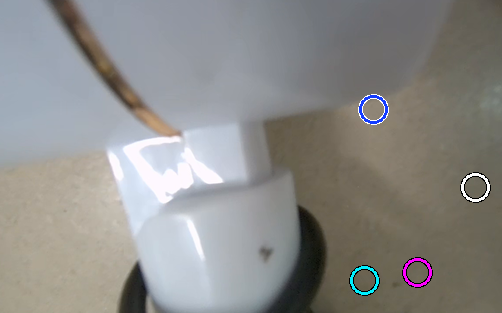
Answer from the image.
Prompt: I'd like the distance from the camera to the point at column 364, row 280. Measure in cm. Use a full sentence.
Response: The estimated depth of the point at column 364, row 280 from the camera is 8.8 centimeters.

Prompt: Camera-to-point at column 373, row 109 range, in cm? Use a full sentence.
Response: The point at column 373, row 109 appears at a camera distance of 8.2 centimeters.

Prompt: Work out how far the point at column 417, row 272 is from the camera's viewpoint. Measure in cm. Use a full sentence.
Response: The depth of the point at column 417, row 272 is 8.6 centimeters.

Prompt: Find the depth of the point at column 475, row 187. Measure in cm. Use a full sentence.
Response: From the viewpoint of this photo, the point at column 475, row 187 is 8.1 centimeters away.

